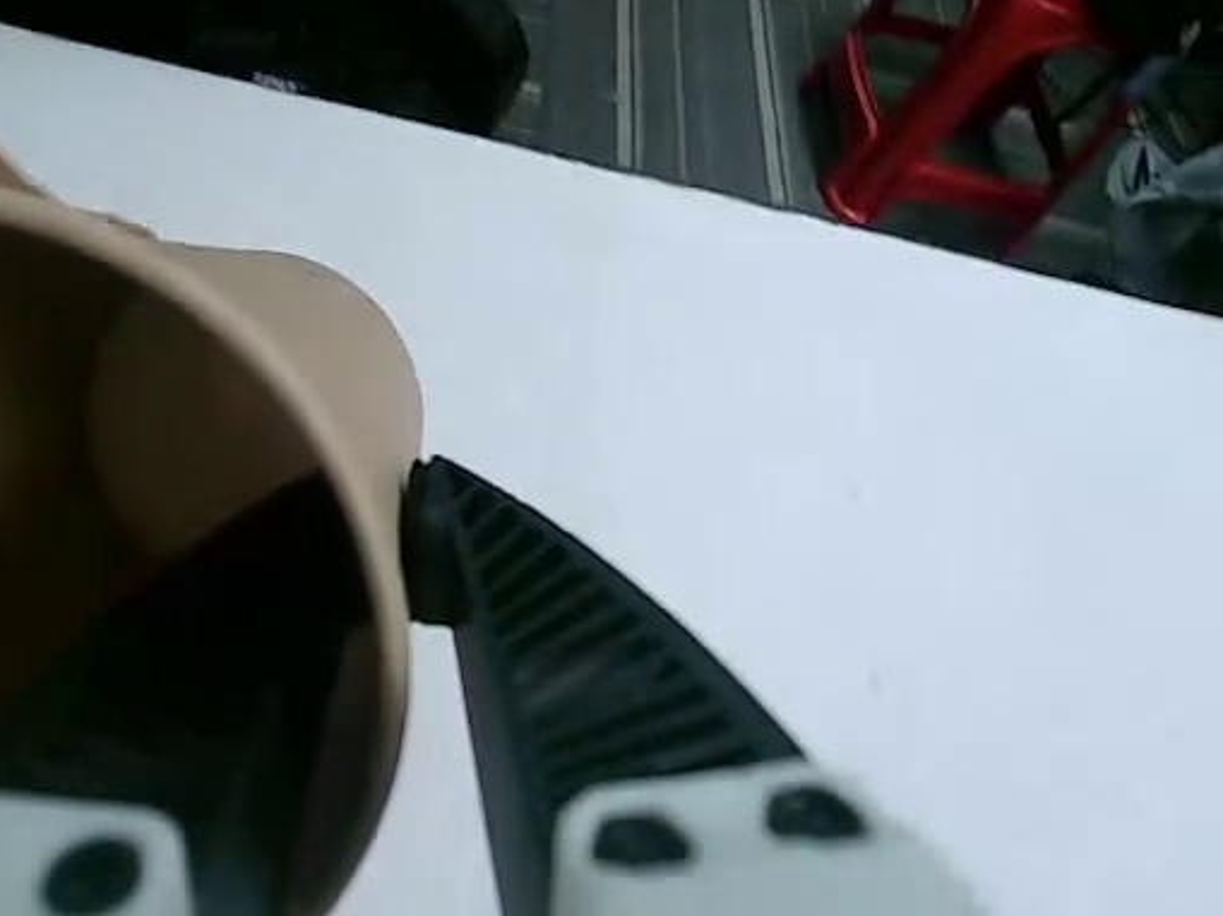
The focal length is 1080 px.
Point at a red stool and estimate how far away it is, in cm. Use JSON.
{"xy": [1027, 13], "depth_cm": 143.1}
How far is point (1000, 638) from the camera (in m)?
0.440
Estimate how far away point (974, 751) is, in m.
0.410
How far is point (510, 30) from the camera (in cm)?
90.5
